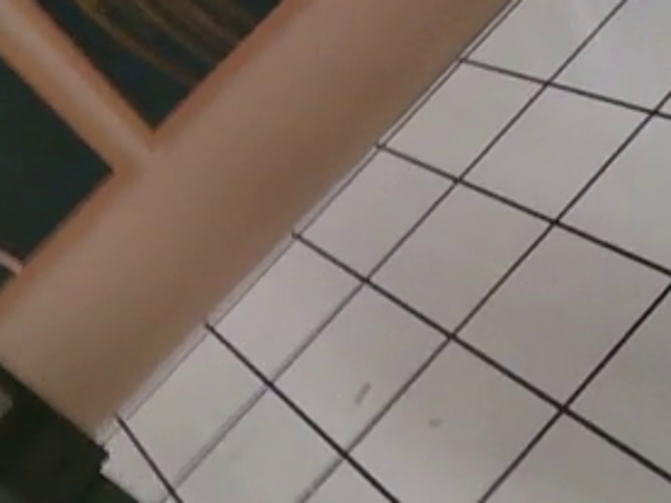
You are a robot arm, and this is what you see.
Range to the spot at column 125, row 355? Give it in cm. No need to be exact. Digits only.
80
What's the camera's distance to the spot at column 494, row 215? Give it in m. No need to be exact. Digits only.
0.66
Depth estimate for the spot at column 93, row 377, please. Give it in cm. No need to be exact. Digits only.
79
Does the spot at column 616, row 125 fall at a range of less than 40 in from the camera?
yes
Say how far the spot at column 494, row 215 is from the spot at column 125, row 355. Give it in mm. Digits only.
339
